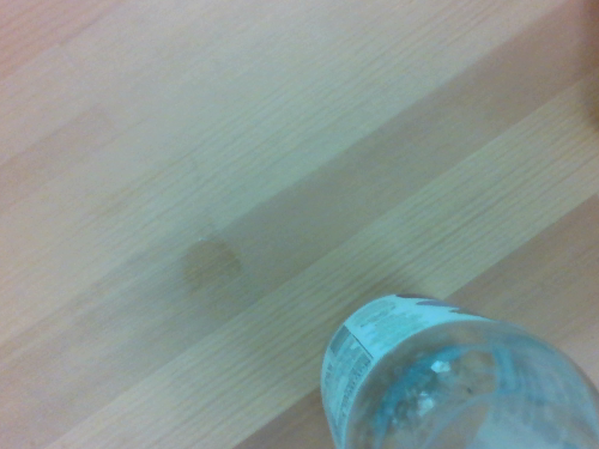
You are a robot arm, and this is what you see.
| the spot at pixel 222,125 distance from lens | 30.8 centimetres. |
| the spot at pixel 321,88 depth value | 31.1 centimetres. |
| bottle pixel | 473,431 |
